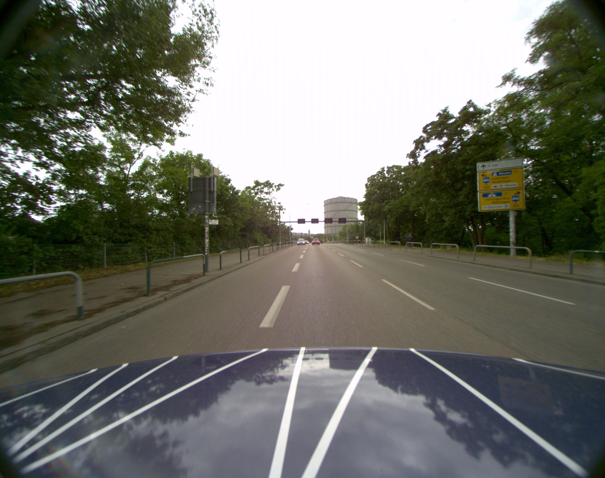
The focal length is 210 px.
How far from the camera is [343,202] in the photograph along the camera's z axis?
38481mm

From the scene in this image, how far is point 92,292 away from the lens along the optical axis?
6.59 metres

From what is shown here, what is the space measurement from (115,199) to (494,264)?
21.0m

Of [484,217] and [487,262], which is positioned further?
[484,217]

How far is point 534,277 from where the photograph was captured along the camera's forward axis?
8.37m

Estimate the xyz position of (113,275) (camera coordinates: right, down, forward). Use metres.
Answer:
(-8.31, 1.46, 9.25)

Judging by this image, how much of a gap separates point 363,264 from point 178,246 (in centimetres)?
1306

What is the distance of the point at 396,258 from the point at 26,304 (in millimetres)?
17528

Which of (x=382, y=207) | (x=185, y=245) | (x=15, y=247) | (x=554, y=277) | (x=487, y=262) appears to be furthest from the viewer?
(x=382, y=207)

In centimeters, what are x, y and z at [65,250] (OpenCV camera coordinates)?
(-995, 40, 889)

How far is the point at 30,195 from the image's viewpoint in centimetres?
769

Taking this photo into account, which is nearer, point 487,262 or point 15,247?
point 15,247

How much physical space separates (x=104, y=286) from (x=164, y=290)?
7.70 ft

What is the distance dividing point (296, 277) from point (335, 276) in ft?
5.53

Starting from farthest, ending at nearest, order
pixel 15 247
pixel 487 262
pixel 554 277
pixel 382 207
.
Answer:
pixel 382 207 > pixel 487 262 > pixel 554 277 > pixel 15 247

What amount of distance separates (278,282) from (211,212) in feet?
14.8

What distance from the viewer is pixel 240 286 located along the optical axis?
7.68 metres

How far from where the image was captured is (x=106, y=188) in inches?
485

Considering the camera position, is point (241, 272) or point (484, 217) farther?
point (484, 217)

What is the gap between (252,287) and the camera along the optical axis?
7409 millimetres

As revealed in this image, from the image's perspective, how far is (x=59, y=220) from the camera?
29.0ft

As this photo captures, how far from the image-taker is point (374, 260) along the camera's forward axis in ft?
47.5

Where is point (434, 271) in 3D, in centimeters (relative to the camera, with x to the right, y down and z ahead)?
(609, 140, 985)
